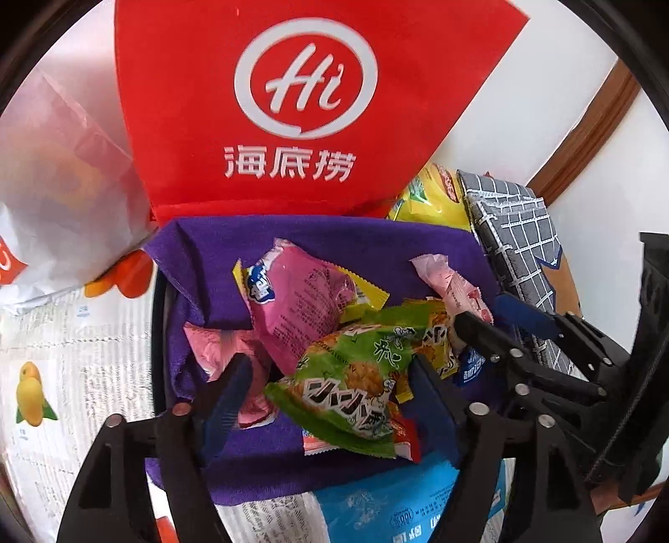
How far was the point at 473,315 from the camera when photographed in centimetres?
14.1

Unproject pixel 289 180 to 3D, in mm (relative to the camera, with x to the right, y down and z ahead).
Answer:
(-31, -83, 180)

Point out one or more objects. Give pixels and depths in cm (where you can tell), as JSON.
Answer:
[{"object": "green snack packet", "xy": [347, 389]}, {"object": "purple cloth", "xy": [335, 238], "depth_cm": 23.5}, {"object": "pink packet", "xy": [301, 309], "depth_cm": 15.1}]

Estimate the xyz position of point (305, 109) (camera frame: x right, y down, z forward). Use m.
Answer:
(-0.015, -0.110, 0.129)

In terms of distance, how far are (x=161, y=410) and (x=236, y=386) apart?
0.083 m

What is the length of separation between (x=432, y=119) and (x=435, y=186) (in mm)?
150

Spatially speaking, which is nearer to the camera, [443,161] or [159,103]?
[159,103]

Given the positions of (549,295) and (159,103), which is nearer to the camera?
(159,103)

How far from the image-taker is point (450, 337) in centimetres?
18.5

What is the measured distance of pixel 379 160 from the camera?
0.177 meters

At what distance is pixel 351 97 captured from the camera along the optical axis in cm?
12.5

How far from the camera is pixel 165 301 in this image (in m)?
0.164

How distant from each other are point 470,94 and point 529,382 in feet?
0.600

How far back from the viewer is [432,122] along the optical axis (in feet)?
0.477

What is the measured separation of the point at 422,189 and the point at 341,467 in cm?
28.5

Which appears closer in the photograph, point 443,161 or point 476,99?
point 476,99

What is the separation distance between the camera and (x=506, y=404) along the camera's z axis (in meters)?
0.086

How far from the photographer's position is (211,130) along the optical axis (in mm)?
125
